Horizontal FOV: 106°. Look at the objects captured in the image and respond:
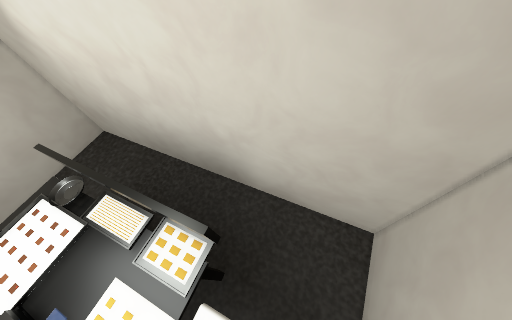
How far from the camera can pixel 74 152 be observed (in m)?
2.836

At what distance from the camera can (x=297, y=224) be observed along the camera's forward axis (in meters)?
2.001

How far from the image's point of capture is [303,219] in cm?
202.2

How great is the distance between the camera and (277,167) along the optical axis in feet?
5.391

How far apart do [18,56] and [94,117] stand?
88.2 centimetres

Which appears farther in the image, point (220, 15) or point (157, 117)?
point (157, 117)

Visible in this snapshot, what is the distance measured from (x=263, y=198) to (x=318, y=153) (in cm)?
110.2

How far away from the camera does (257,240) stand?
195.6 centimetres

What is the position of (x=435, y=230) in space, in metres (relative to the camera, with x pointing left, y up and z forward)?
(-0.981, -0.385, 1.052)

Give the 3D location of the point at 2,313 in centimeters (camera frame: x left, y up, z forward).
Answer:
(143.4, -86.8, 108.9)

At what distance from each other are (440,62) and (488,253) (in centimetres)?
73.5

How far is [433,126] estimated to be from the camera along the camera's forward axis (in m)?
0.799

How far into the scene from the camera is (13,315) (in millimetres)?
1092

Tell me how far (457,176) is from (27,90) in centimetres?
396.1

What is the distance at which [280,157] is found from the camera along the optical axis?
1.495m

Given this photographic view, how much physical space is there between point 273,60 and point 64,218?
191.4 centimetres

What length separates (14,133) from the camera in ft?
7.354

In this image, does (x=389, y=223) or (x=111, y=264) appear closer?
(x=111, y=264)

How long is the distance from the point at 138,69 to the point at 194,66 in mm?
553

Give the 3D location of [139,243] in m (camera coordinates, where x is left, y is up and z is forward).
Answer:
(0.816, -0.585, 1.348)

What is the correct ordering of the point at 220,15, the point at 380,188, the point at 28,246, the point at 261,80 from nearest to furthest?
the point at 220,15
the point at 261,80
the point at 380,188
the point at 28,246

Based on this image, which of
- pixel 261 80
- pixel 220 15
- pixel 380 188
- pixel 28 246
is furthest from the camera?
pixel 28 246

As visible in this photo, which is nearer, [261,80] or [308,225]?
[261,80]
